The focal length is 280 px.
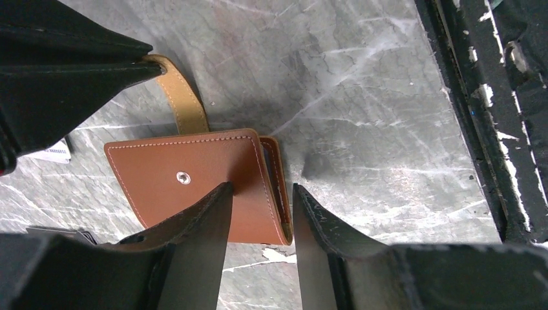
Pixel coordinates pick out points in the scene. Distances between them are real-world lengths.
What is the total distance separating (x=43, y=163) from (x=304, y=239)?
250 millimetres

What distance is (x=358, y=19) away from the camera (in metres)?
0.119

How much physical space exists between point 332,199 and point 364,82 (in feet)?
0.218

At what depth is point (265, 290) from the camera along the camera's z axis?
0.211 m

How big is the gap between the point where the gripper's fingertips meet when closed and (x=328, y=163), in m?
0.039

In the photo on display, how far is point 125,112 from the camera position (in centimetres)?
18.2

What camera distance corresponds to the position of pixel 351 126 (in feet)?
0.456

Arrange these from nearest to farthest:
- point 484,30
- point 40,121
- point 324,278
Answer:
1. point 324,278
2. point 40,121
3. point 484,30

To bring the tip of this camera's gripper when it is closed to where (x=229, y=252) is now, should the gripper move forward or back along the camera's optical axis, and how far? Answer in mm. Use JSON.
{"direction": "forward", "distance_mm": 57}

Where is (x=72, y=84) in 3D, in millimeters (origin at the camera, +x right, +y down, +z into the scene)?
(-68, -24, 93)

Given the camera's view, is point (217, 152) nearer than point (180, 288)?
No

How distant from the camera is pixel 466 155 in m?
0.128

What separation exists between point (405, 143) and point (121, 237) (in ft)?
0.779

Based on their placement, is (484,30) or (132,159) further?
(132,159)

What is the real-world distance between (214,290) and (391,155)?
0.102 metres

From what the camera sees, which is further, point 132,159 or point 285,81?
point 132,159

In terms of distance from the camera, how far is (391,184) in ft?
0.475

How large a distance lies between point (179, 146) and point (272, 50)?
70mm

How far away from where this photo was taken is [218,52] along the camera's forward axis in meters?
0.145

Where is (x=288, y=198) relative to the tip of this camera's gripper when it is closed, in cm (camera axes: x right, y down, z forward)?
(1.5, 0.8, 1.9)

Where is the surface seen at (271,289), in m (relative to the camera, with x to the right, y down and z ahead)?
(-0.002, 0.099, 0.208)

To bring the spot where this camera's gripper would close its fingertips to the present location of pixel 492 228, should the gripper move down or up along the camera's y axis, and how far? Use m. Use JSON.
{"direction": "down", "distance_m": 0.018}

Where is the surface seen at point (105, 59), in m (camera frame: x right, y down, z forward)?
(-0.068, -0.040, 0.112)

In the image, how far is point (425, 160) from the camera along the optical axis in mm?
134

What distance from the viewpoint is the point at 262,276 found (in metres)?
0.205

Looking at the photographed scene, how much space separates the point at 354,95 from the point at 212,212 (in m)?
0.084

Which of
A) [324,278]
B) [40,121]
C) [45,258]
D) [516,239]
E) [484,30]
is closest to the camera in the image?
[45,258]
